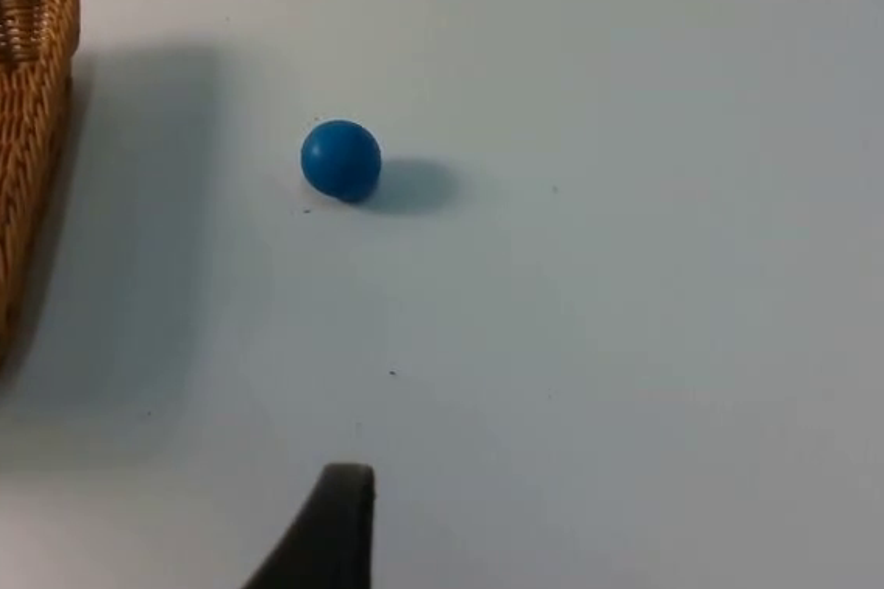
breadth of the blue ball = 44 mm
